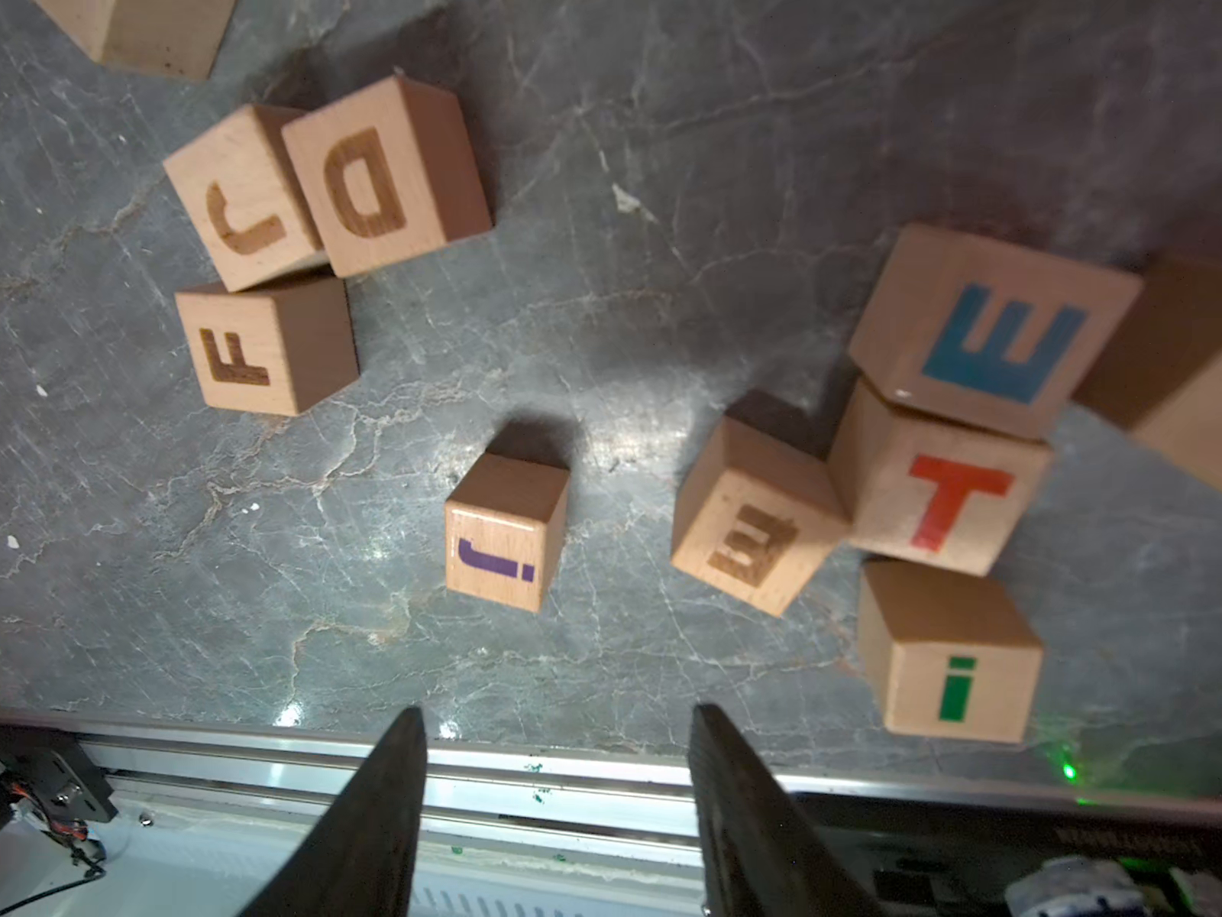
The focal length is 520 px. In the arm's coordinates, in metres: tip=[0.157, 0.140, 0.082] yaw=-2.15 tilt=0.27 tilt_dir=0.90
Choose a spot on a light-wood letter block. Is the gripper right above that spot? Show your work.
Light-wood letter block: at (382, 150)
Where the gripper would land: (621, 516)
Offset right in the picture ≈ -0.049 m
Offset up in the picture ≈ 0.093 m
Picture right, in the arm's axes = (cos(yaw), sin(yaw)) = (cos(-2.15), sin(-2.15)) = (-0.547, -0.837)
Picture up, in the arm's axes = (-sin(yaw), cos(yaw)) = (0.837, -0.547)
Move = offset right × picture right + offset up × picture up = -0.049 × (-0.547, -0.837) + 0.093 × (0.837, -0.547) = (0.105, -0.010) m
New position = tip + move = (0.157, 0.140) + (0.105, -0.010) = (0.262, 0.130) m
Length of the move = √(0.105² + (-0.010)²) = 0.105 m
Lined up (within 0.02 m)? 0.105 ≥ 0.02, so no
